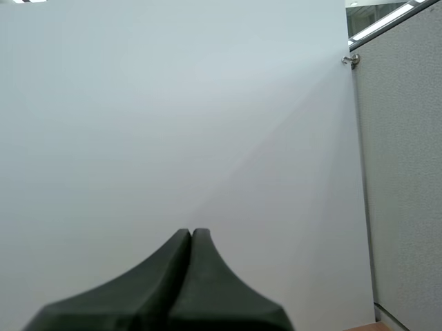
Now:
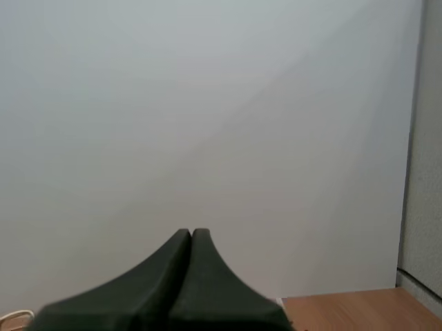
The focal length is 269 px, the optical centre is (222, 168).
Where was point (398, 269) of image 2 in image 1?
[376, 304]
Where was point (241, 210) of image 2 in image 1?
hidden
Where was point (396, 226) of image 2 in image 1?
[365, 269]
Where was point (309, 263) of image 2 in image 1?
[294, 312]
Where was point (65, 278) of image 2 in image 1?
out of view
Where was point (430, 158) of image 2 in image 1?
[383, 209]
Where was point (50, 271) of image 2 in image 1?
out of view
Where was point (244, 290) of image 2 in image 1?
on the gripper
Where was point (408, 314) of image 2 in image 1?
out of view
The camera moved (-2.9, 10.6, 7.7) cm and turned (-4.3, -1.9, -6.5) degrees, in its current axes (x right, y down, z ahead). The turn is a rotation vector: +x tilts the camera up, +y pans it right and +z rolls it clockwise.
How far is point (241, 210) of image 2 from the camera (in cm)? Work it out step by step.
Match in image 1: hidden, so can't triangulate
Depth ≈ 50.9 cm
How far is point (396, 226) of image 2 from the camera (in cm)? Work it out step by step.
Match in image 1: (365, 269)
Lens distortion: small
With the camera's turn undone = (365, 269) rotated by (4.3, 1.9, 6.5) degrees = (361, 264)
Shift in y = 264 - 226 = 38 px
Pixels from centre = 264 - 168 = 96 px
Depth = (focal length × move down - pixels from centre × move ahead) / shift = (269 × 10.6 - 96 × 7.7) / 38 = (2851.4 - 739.2) / 38 = 2112.2 / 38 = 55.6 cm
